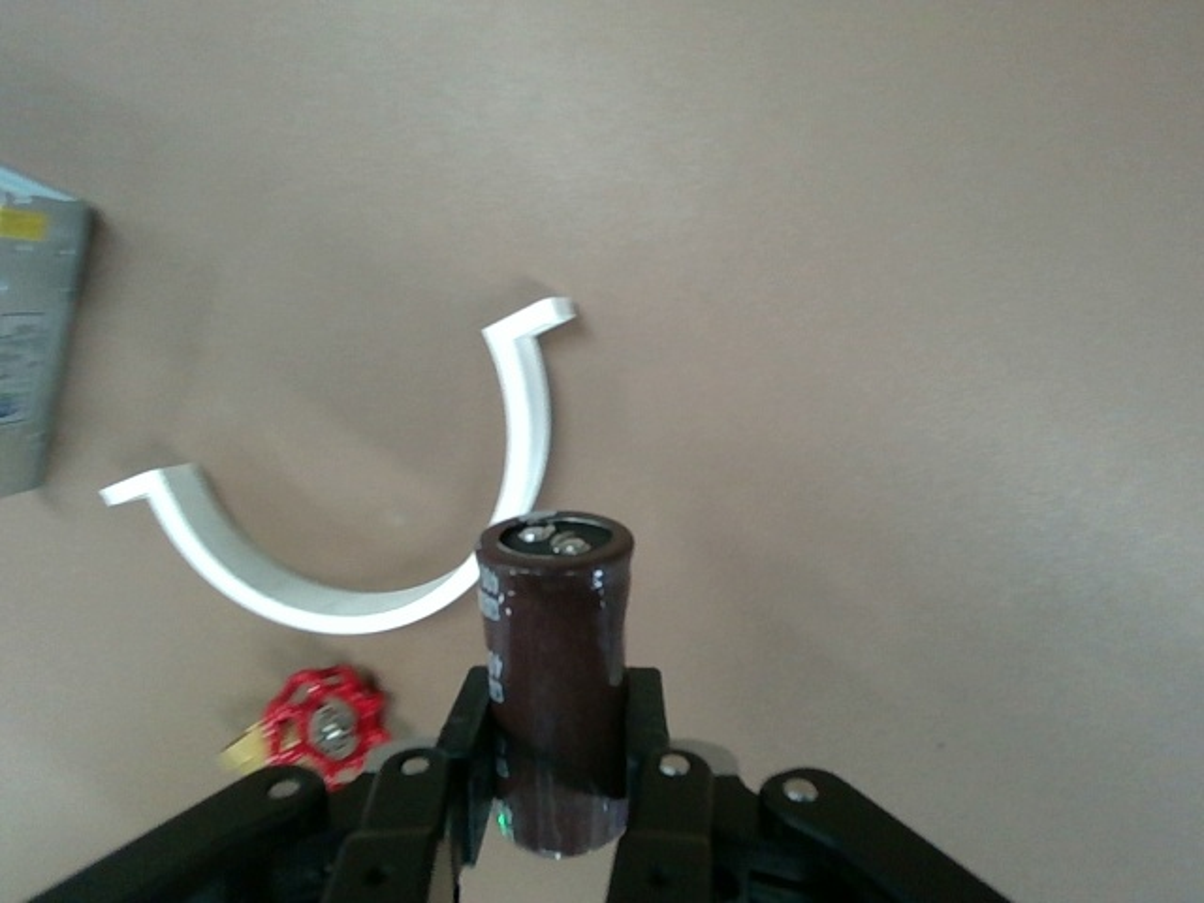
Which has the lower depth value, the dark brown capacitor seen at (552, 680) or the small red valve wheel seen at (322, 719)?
dark brown capacitor
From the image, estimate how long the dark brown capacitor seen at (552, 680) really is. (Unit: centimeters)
6.6
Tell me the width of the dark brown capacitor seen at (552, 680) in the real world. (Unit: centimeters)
2.6
